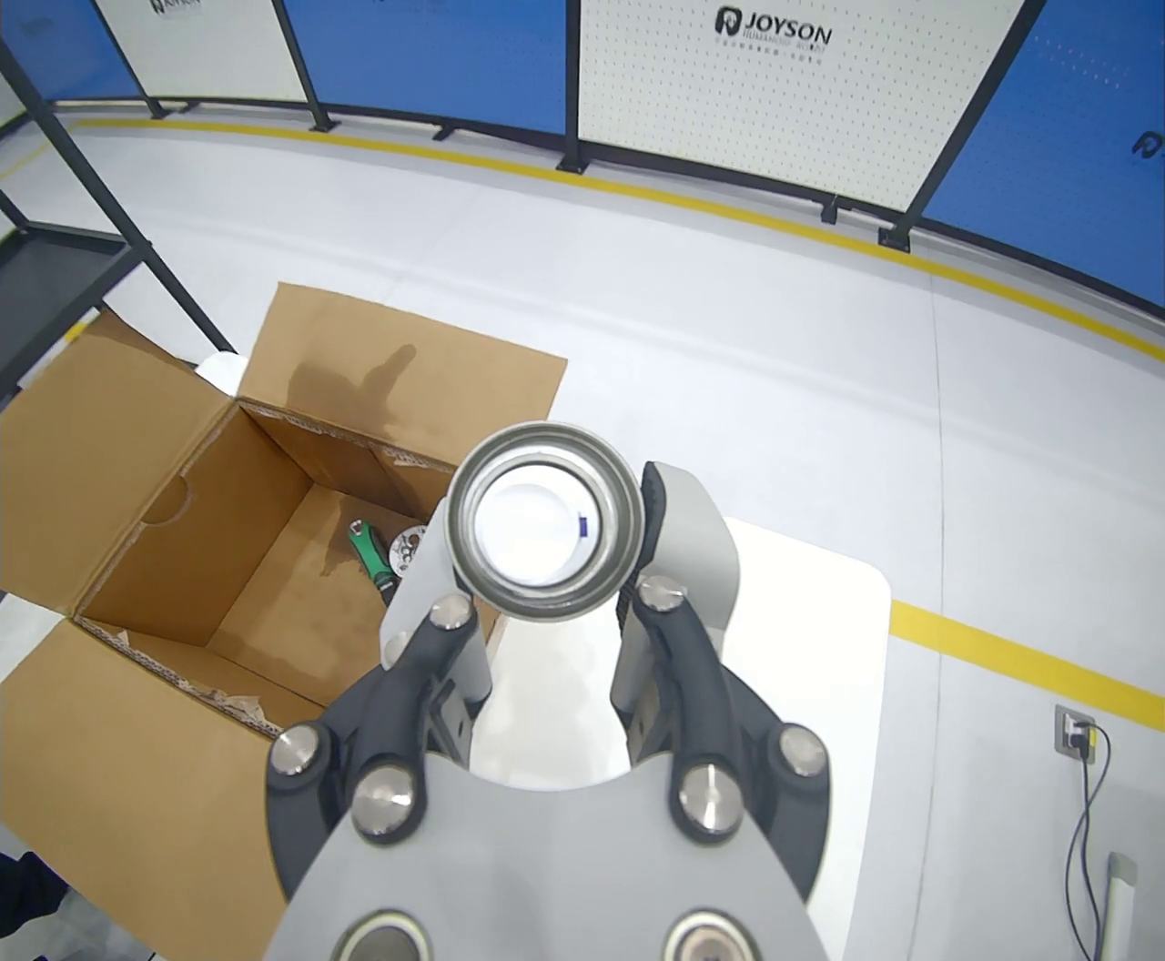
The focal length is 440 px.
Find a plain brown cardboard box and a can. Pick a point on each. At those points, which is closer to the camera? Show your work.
Plain brown cardboard box: pixel (179, 519), depth ≈ 39.5 cm
Can: pixel (543, 525), depth ≈ 9.5 cm
Depths: 9.5 < 39.5
Closer to the camera: can
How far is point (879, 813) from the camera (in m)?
0.86
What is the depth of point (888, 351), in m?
1.54
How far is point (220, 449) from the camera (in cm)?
40.9
